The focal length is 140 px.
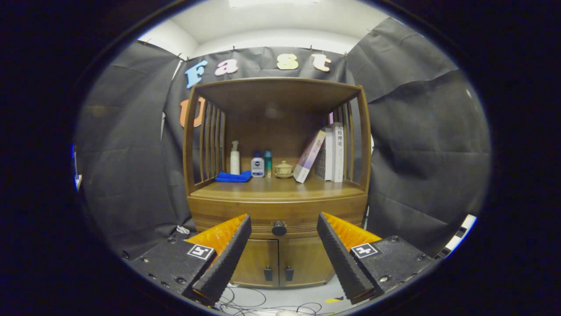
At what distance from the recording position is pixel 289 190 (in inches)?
17.44

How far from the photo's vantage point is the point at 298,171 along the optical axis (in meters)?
0.573

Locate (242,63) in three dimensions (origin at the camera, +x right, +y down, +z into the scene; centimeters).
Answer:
(-38.1, -99.7, 92.9)

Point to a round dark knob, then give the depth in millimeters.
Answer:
[279, 228], 312 millimeters

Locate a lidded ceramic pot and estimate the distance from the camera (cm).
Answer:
[283,169], 62.3 cm

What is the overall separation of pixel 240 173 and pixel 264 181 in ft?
0.576

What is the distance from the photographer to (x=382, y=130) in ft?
2.592

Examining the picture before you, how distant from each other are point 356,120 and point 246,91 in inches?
32.48

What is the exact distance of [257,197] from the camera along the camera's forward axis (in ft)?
1.222

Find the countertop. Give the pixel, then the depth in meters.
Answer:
[281, 187], 0.479 meters

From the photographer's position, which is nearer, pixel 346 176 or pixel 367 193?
pixel 367 193

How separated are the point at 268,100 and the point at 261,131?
0.684 feet

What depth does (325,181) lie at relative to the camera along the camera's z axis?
560 mm

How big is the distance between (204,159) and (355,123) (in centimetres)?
98.6

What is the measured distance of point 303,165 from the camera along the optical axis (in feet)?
1.785

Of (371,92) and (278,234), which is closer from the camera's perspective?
(278,234)

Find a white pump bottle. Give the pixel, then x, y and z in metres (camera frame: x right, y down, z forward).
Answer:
(234, 159), at (-0.233, -0.005, 0.634)

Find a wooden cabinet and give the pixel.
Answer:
(278, 206)

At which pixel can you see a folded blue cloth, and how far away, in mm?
[233, 177], 545 mm

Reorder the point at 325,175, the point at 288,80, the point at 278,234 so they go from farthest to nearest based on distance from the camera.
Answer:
the point at 325,175 → the point at 288,80 → the point at 278,234

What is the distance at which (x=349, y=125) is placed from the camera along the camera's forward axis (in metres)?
0.515

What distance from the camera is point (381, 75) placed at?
657mm

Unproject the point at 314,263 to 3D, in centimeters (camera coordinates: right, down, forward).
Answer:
(11.2, 43.5, 36.7)
